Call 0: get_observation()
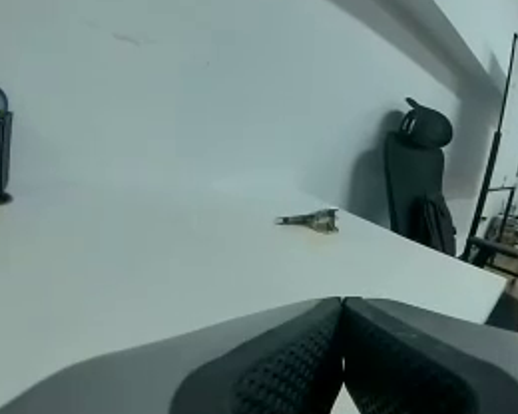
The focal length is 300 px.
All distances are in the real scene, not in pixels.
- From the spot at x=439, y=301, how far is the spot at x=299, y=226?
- About 12.5 inches apart.
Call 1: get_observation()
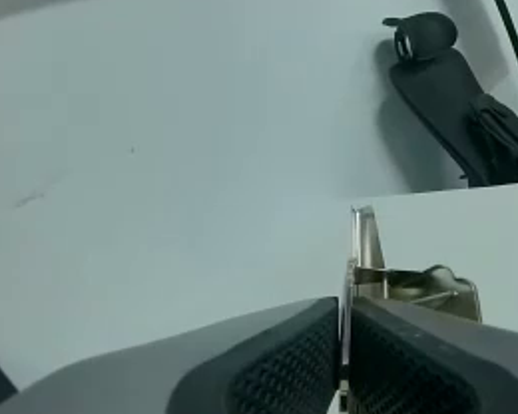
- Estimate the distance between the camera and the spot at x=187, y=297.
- Maybe 21.8 inches.
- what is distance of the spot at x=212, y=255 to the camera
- Roughly 22.8 inches.
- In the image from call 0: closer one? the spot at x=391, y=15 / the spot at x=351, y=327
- The spot at x=351, y=327.
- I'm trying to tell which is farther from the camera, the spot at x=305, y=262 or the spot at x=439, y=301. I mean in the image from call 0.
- The spot at x=305, y=262 sits farther back.
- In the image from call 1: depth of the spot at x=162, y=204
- It's roughly 21.2 inches from the lens.
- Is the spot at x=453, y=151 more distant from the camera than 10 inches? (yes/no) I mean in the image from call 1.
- yes
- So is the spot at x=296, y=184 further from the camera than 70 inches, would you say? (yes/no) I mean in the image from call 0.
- no
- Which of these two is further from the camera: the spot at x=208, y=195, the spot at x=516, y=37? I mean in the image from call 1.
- The spot at x=516, y=37 is more distant.
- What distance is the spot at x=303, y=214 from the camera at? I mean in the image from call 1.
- It's 26.8 inches away.
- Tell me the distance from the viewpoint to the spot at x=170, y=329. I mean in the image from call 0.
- I'd say 11.4 inches.
